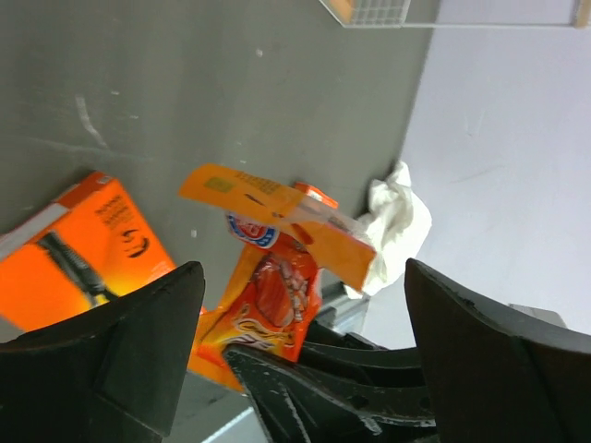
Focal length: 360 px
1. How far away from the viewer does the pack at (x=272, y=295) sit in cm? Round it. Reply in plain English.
Roughly 17 cm from the viewpoint.
